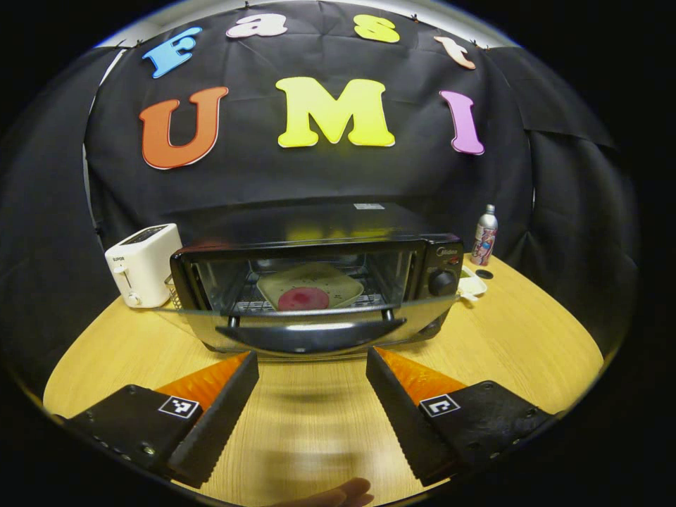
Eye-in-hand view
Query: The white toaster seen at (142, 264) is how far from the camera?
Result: 0.302 metres
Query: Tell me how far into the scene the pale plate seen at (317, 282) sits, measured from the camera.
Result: 0.358 metres
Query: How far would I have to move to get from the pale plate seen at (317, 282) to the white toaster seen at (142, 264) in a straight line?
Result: 0.334 metres
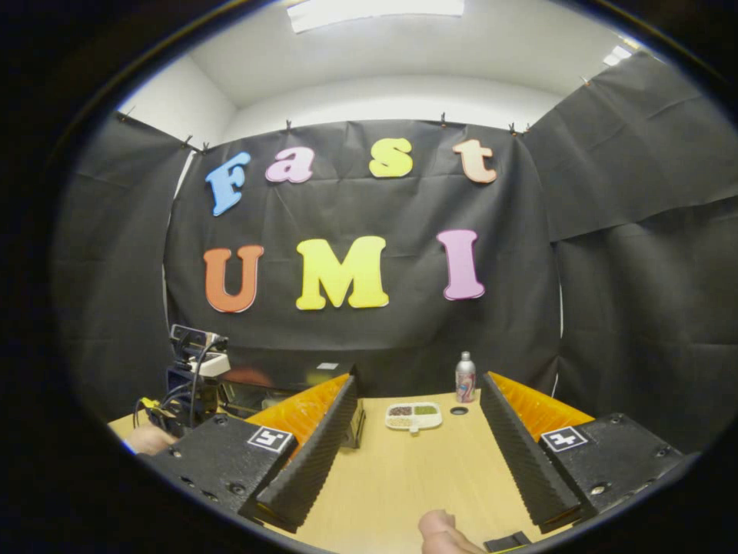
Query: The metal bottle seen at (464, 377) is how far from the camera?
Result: 0.652 metres
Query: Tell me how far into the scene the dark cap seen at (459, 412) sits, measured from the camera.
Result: 0.603 metres
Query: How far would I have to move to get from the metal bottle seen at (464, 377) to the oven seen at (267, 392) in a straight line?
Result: 0.555 metres
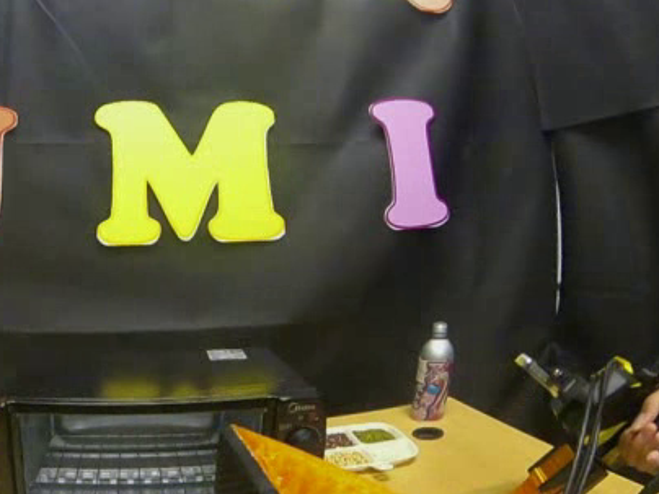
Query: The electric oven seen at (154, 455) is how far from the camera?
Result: 0.576 metres
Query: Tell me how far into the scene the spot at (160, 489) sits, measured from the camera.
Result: 0.502 metres
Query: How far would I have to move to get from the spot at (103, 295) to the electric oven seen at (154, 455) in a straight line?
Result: 0.337 metres
